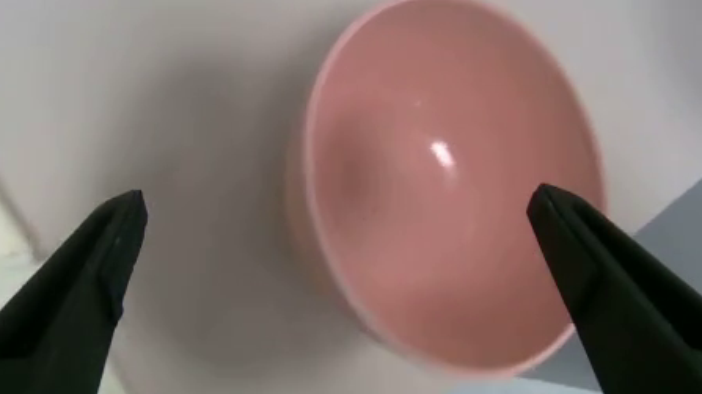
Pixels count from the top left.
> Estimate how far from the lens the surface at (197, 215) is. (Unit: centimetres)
22.7 cm.
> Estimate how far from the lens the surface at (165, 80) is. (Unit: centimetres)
23.1 cm.
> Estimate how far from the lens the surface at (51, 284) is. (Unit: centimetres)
8.8 cm.
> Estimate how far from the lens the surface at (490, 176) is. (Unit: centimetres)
27.3 cm.
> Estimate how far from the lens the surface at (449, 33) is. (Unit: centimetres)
24.1 cm.
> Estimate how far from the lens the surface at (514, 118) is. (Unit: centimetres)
26.2 cm.
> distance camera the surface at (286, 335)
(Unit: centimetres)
23.7 cm.
